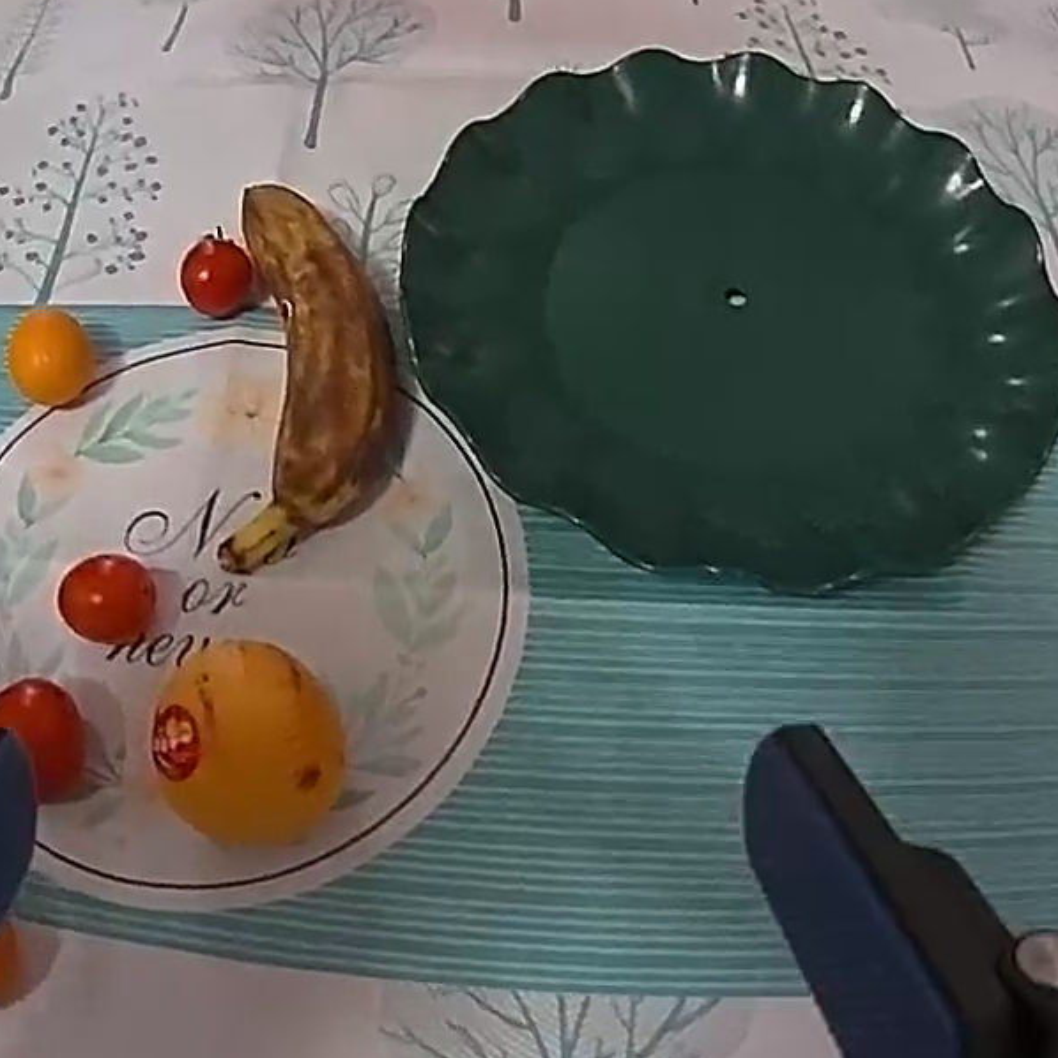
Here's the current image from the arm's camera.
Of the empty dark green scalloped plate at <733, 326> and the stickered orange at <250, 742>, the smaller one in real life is the stickered orange.
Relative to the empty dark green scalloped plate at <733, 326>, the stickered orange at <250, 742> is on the left in the image.
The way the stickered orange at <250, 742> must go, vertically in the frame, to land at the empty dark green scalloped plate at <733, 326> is up.
